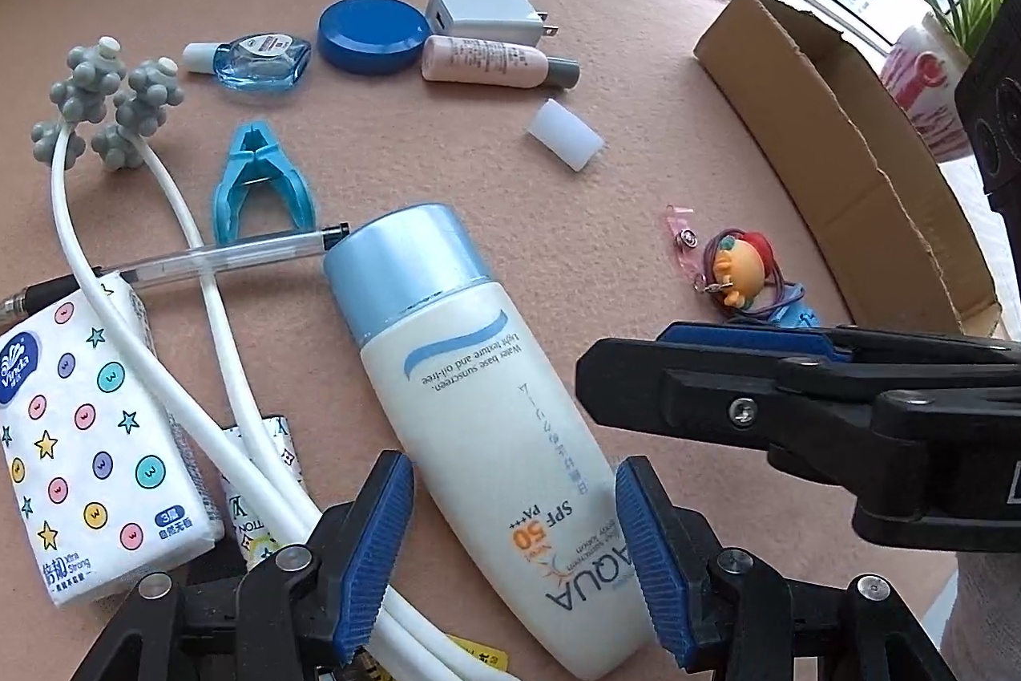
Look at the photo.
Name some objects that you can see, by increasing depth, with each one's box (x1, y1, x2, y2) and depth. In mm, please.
- white sunscreen bottle: [324, 204, 653, 680]; 117 mm
- blue plastic clip: [212, 120, 316, 244]; 136 mm
- small blue bottle: [183, 32, 311, 91]; 149 mm
- orange keychain: [665, 206, 804, 321]; 185 mm

